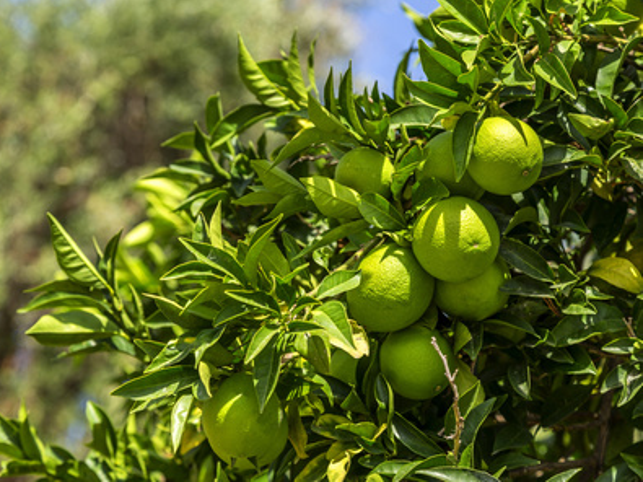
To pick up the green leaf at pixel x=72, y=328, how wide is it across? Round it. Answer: 1 inch
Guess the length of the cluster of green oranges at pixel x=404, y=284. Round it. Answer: 13 inches
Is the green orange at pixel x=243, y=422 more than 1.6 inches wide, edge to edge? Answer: Yes
